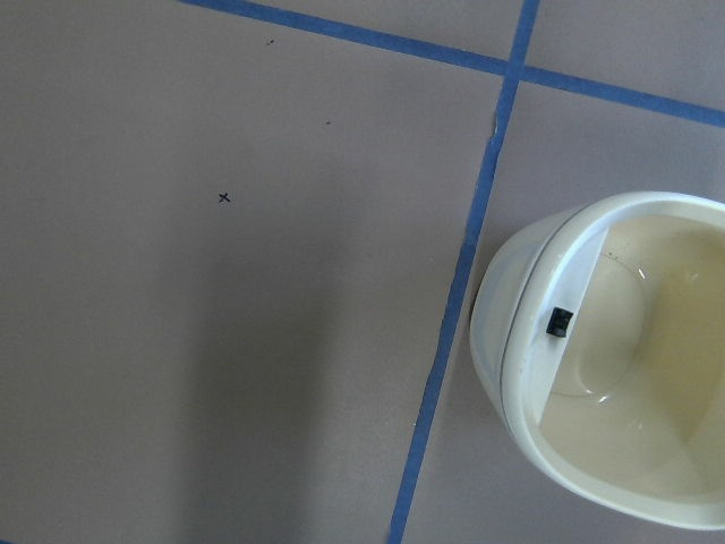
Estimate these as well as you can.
1. From where this photo was taken, how far away is the point at <706, 384>?
0.288 m
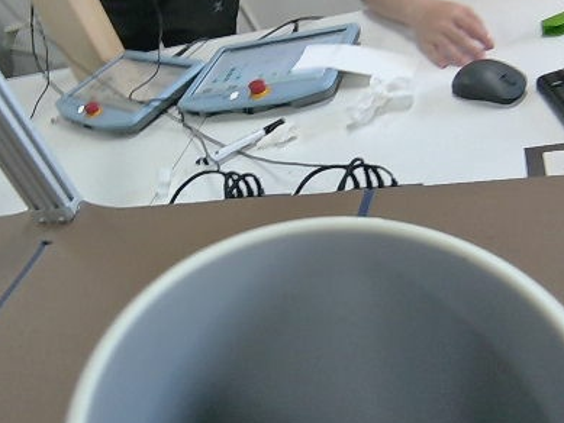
2. From where this photo was taken, how far away is the point at <534, 203>?
0.593 m
